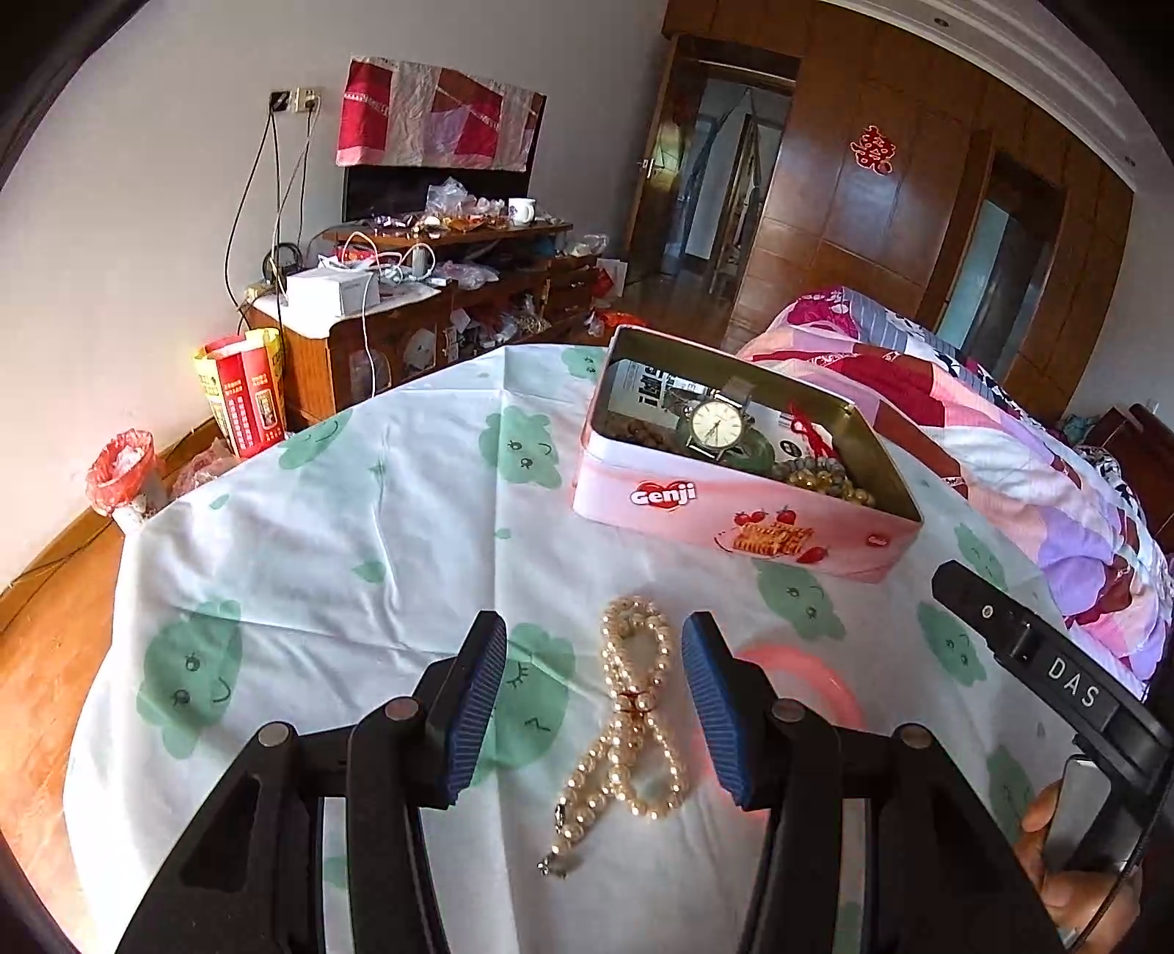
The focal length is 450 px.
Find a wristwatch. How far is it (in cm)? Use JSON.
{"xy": [715, 425], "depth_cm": 24.8}
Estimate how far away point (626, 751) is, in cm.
13.3
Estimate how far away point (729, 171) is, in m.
3.050
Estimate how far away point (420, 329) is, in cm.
113.0
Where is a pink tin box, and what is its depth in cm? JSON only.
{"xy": [629, 485], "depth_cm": 20.6}
